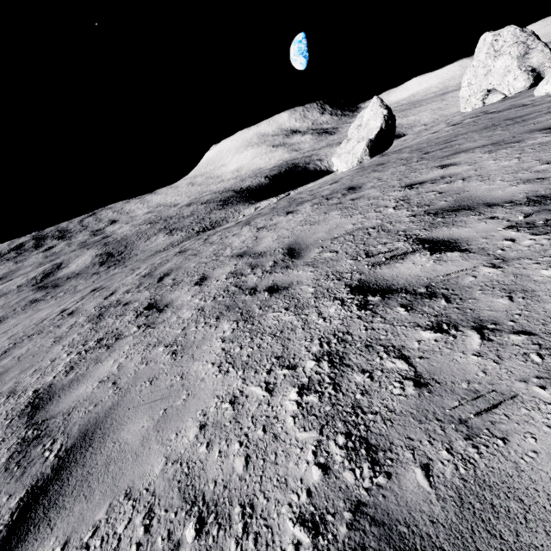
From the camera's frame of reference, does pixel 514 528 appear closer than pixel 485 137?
Yes

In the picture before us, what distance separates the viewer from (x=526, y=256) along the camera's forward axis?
7.64ft

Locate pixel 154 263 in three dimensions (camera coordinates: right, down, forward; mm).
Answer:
(-4555, -438, 10375)

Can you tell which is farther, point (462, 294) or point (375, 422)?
point (462, 294)

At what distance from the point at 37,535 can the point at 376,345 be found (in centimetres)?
246

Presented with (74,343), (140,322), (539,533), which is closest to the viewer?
(539,533)

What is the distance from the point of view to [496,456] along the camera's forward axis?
1.18 meters

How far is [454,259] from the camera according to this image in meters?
2.70

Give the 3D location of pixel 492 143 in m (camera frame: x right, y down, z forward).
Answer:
(4.90, -2.98, 6.21)

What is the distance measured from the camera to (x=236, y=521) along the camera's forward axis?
1.34 metres

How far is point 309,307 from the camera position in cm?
292

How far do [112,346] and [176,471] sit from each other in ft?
9.65

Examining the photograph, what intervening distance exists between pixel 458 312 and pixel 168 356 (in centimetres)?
285

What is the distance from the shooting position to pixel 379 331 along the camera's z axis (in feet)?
7.16

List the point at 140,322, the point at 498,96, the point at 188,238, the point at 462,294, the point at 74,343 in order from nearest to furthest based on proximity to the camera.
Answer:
the point at 462,294, the point at 140,322, the point at 74,343, the point at 498,96, the point at 188,238

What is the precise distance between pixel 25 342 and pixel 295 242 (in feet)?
22.1

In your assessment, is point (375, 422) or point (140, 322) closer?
point (375, 422)

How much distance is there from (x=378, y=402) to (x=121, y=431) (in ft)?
6.65

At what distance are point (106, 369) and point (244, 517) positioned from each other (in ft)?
9.23

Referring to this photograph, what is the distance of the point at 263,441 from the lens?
1.68 m

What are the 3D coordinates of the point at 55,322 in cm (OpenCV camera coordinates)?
(-582, 124, 729)

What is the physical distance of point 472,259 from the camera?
102 inches

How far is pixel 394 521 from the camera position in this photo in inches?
44.0
